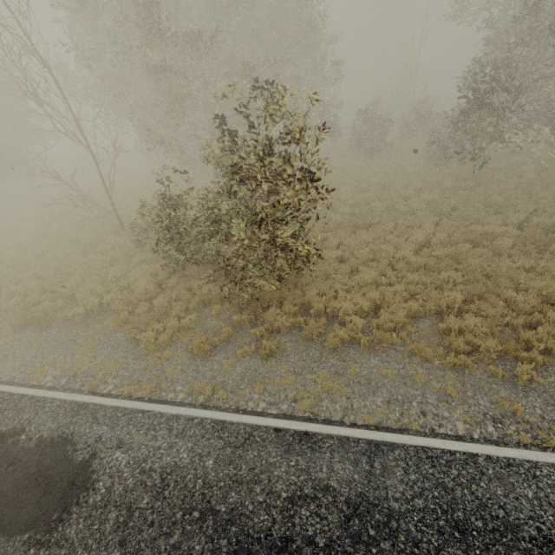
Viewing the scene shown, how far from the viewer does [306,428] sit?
554 cm

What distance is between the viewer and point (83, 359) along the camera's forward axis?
26.2 ft

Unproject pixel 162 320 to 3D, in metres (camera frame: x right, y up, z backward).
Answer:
(-3.55, -1.32, -8.56)

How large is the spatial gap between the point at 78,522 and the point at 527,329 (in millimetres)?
10440

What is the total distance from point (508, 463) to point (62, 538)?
7438mm

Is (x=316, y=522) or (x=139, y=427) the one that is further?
(x=139, y=427)

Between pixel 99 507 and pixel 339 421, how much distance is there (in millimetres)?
4545

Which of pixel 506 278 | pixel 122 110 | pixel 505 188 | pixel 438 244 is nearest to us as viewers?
pixel 506 278

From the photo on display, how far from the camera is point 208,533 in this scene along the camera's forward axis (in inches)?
170

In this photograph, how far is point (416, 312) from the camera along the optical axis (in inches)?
316

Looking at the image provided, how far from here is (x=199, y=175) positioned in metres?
23.1

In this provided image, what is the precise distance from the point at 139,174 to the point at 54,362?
73.0 ft

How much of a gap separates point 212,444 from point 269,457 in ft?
3.87

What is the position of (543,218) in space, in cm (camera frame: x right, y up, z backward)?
(1042, 233, -1088)

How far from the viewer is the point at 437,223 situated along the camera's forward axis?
12.7 m

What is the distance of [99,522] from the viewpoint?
15.0ft

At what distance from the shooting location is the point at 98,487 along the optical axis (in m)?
5.02

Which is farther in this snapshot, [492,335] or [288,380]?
[492,335]

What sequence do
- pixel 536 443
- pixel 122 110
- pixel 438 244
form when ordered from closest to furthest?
pixel 536 443, pixel 438 244, pixel 122 110

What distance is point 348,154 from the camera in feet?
75.4

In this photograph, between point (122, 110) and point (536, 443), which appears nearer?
point (536, 443)

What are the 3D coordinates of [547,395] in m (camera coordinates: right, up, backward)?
(5.56, -2.42, -5.71)

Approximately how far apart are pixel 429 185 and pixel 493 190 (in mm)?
2946
